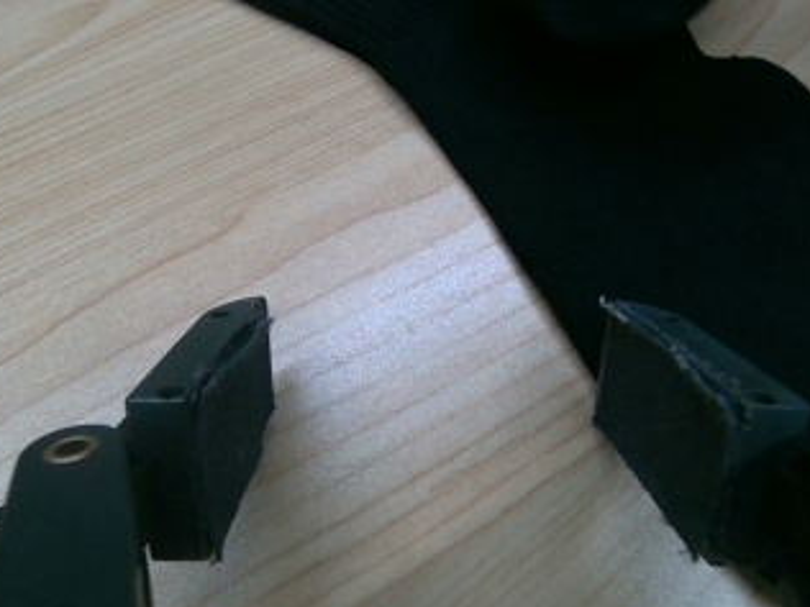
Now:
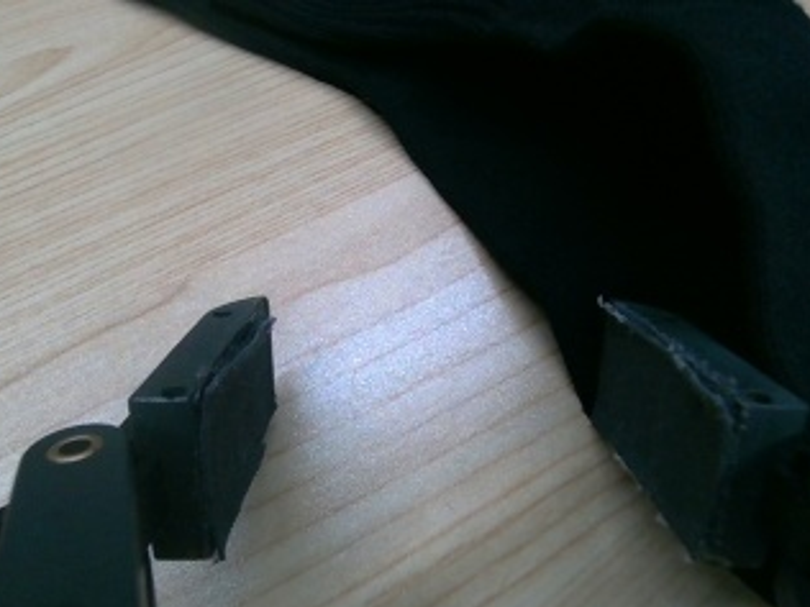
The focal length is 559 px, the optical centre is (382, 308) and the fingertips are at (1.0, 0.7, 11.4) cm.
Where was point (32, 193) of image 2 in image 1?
[84, 138]
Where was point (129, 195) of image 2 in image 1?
[179, 138]
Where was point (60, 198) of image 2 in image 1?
[112, 142]
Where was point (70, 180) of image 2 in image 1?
[120, 125]
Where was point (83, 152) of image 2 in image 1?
[130, 98]
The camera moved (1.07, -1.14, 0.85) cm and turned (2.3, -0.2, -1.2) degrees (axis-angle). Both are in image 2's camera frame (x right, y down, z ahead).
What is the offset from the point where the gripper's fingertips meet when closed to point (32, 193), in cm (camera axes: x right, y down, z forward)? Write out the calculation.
Same point in image 1: (84, 138)
Lens distortion: small
Without the rotation = (84, 138) rotated by (-2.3, 0.2, 1.2) degrees = (93, 156)
Shift in x = 93 - 32 = 61 px
Pixels from centre = 93 - 382 = -289 px
Depth = (focal length * move right - pixels from centre * move ahead) / shift = (559 * 1.07 - (-289) * 0.85) / 61 = (598.13 - (-245.65)) / 61 = 843.78 / 61 = 13.8 cm
Right of the camera = (x - centre x) * depth / focal length = (32 - 382) * 13.8 / 559 = -8.6 cm
Down from the camera = (y - centre y) * depth / focal length = (193 - 308) * 13.8 / 559 = -2.8 cm
Offset = (right, down, depth) - fingertips = (-8.6, -2.8, 13.8) - (1.0, 0.7, 11.4) = (-9.6, -3.5, 2.4) cm
Between the fingers? no
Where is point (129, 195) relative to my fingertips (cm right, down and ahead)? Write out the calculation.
Same point in image 1: (179, 138)
Lens distortion: small
Without the rotation = (179, 138) rotated by (-2.3, 0.2, 1.2) degrees = (187, 158)
Shift in x = 187 - 129 = 58 px
Pixels from centre = 187 - 382 = -195 px
Depth = (focal length * move right - pixels from centre * move ahead) / shift = (559 * 1.07 - (-195) * 0.85) / 58 = (598.13 - (-165.75)) / 58 = 763.88 / 58 = 13.2 cm
Right of the camera = (x - centre x) * depth / focal length = (129 - 382) * 13.2 / 559 = -6.0 cm
Down from the camera = (y - centre y) * depth / focal length = (195 - 308) * 13.2 / 559 = -2.7 cm
Offset = (right, down, depth) - fingertips = (-6.0, -2.7, 13.2) - (1.0, 0.7, 11.4) = (-7.0, -3.4, 1.8) cm
Between the fingers? no
